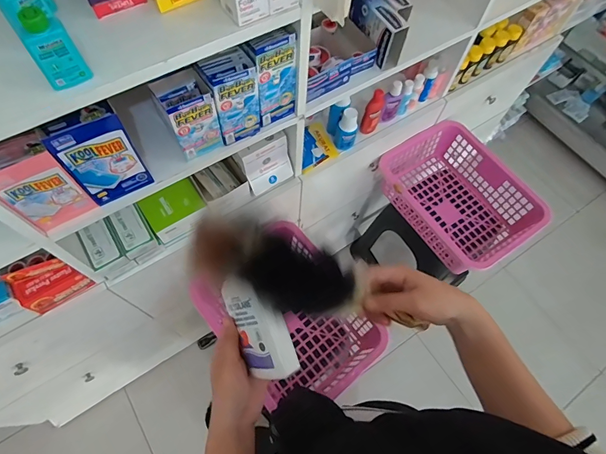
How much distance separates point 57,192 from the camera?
0.545 meters

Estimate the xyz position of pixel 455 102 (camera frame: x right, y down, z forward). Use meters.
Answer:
(0.670, -0.546, 1.632)

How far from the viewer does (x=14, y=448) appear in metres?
1.257

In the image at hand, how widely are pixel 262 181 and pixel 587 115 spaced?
1.695 meters

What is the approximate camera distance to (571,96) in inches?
68.27

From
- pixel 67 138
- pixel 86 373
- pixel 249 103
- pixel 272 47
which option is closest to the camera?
pixel 67 138

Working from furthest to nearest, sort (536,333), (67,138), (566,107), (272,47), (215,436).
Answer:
(566,107), (536,333), (272,47), (67,138), (215,436)

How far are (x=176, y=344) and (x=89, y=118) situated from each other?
3.267 feet

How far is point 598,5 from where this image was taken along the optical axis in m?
1.329

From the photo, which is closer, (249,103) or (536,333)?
(249,103)

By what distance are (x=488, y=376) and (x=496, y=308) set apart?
4.479 ft

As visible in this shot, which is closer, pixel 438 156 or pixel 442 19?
pixel 442 19

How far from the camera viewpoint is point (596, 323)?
176.1 centimetres

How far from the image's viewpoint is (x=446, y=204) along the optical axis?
3.809 feet

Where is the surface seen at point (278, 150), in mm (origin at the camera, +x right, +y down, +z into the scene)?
(-55, -170, 822)

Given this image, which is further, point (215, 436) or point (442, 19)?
point (442, 19)

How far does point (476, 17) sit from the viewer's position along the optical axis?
0.839m

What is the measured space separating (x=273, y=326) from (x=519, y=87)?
1.520 m

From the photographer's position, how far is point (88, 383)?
1.099m

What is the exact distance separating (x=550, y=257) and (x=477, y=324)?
1.657 m

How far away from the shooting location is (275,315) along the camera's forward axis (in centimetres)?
38.8

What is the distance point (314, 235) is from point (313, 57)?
879 millimetres

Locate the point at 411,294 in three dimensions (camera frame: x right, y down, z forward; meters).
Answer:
(0.117, 0.072, 0.397)
